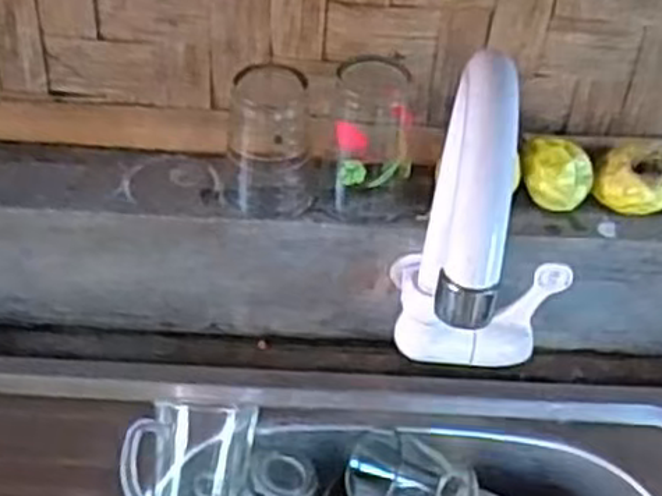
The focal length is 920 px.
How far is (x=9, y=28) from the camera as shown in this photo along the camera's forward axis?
63.4cm

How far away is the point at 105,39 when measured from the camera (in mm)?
637

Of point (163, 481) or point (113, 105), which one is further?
point (113, 105)

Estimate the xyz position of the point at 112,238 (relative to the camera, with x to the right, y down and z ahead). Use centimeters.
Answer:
(-15.5, -0.6, 64.8)

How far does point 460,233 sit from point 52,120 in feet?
1.415

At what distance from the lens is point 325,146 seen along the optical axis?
24.94 inches

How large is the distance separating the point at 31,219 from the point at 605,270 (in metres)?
0.403

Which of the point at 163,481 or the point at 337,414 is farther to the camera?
the point at 337,414

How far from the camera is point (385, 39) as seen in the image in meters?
0.637

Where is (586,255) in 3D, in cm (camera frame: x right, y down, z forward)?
(17.8, 0.5, 65.1)

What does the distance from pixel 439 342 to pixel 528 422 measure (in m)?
0.133

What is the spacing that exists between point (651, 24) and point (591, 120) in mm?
80

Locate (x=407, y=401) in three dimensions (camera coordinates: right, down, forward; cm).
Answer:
(5.7, 11.5, 69.0)

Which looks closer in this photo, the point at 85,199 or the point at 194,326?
the point at 85,199

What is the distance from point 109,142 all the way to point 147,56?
7.6 cm

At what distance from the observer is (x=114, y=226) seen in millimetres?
640

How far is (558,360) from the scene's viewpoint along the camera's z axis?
716 mm

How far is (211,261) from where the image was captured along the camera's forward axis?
657 millimetres

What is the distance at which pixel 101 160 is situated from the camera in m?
0.671

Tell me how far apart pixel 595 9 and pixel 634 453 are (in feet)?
1.028

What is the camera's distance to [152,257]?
66.3cm
